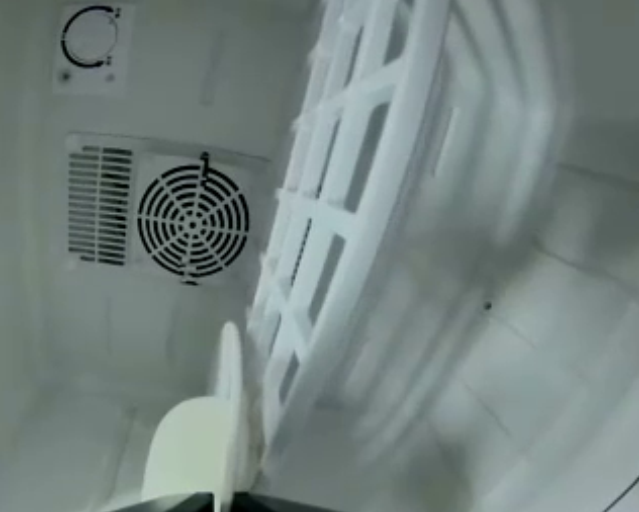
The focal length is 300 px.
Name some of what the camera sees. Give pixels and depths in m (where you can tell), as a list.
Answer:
- white wire shelf (360, 217)
- plate (221, 407)
- round fan vent (191, 221): 0.201 m

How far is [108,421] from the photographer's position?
187mm

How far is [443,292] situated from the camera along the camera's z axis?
11.18 inches

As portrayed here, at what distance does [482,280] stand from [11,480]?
0.409 metres

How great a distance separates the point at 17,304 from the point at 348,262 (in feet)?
0.845

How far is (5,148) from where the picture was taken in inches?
5.59

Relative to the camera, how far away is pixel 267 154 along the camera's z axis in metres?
0.210

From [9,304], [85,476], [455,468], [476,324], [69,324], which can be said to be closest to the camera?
[85,476]

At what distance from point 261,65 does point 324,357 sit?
19.6 cm

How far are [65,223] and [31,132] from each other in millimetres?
72

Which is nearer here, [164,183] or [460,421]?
[164,183]

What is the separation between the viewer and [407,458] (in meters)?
0.268

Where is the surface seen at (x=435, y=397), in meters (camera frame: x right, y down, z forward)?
(0.117, 0.127, 0.279)

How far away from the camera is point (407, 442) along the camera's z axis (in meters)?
0.280

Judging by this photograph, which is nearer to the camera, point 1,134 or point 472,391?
point 1,134

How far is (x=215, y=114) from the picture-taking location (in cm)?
19.6

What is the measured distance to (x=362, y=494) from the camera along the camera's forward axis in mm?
221

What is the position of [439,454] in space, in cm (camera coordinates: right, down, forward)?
(12.1, 16.9, 24.7)
